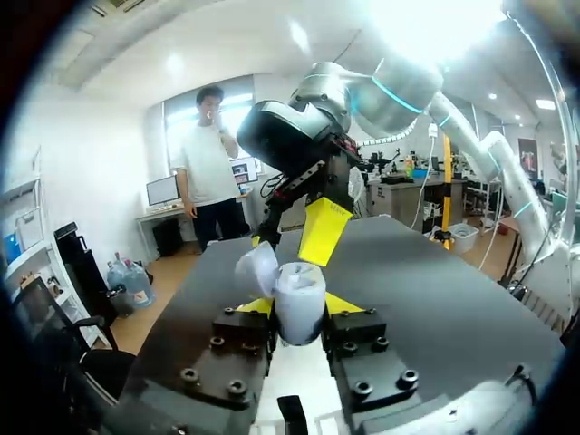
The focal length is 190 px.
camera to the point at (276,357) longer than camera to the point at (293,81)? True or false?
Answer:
False
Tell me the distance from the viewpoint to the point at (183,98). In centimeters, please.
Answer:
218 centimeters from the camera.
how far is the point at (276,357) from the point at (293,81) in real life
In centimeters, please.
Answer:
About 309 centimeters, straight-line.
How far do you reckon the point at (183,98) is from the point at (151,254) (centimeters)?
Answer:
Estimated: 249 centimeters.
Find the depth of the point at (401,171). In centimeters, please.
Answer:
Somewhere near 232 centimeters.
